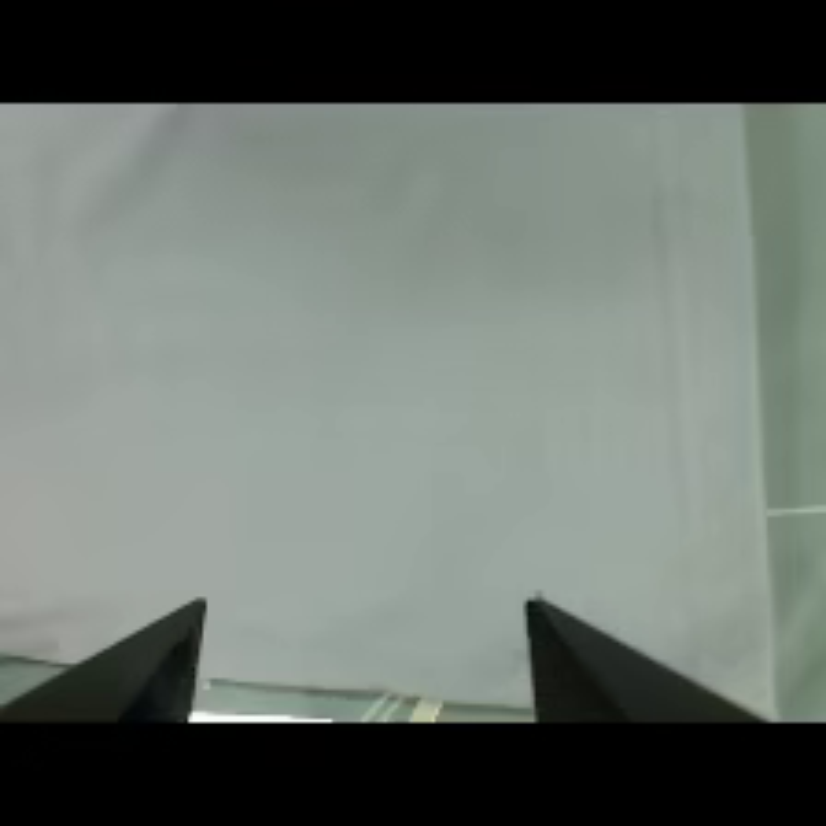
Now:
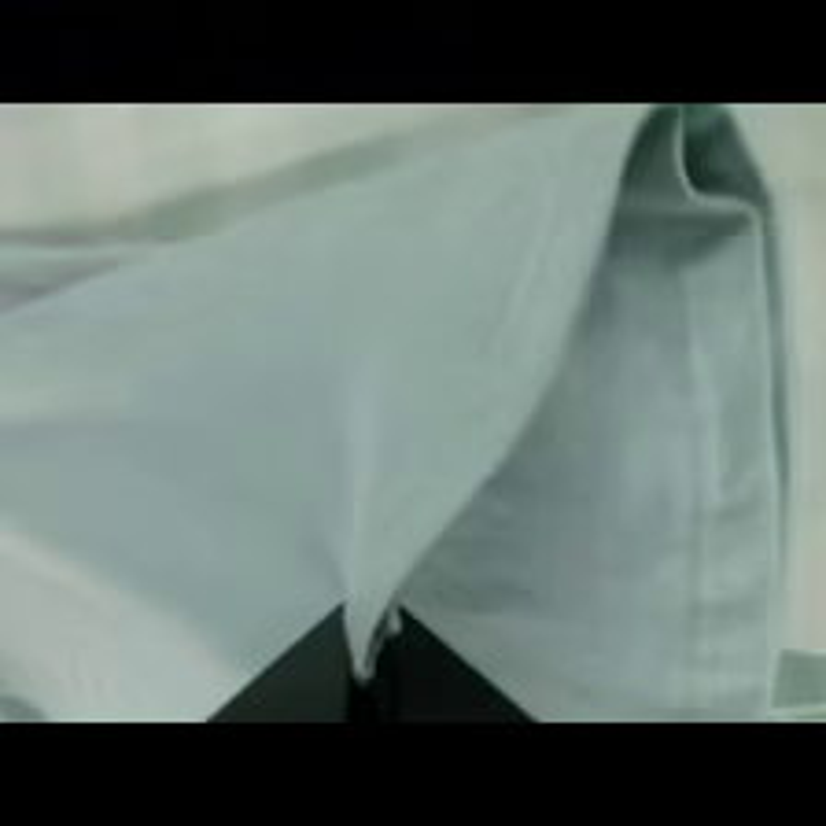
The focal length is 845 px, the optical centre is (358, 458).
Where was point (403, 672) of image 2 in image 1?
on the gripper
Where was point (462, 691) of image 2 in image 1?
on the gripper
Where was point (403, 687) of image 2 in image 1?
on the gripper
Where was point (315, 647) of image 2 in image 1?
on the gripper
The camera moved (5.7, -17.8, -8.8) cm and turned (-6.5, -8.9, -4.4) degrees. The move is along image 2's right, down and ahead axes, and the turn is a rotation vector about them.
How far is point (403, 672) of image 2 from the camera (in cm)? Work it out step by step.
Match in image 1: it moves with the camera, so can't triangulate
Depth ≈ 15.3 cm
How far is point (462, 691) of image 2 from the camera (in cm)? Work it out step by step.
Match in image 1: it moves with the camera, so can't triangulate
Depth ≈ 14.2 cm
